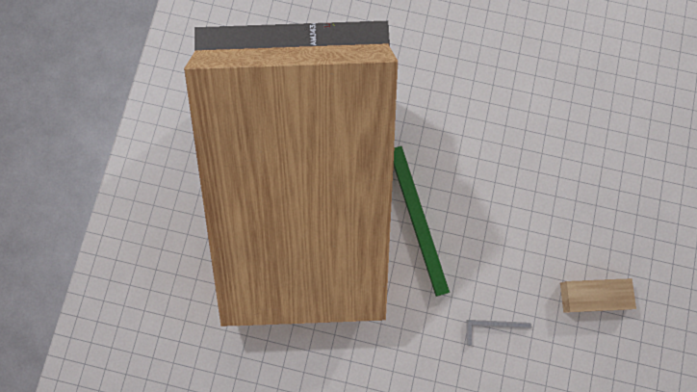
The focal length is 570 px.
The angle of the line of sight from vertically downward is 14°.
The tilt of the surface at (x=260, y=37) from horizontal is 0°.
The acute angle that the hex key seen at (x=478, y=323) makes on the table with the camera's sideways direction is 2°.
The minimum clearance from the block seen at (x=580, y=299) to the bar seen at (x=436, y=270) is 3.5 inches.
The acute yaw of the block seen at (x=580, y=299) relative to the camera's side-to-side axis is 3°.
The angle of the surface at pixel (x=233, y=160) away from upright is 49°.
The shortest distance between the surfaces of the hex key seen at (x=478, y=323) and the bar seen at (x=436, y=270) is 1.0 inches.
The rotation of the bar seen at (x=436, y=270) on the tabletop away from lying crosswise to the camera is 73°.
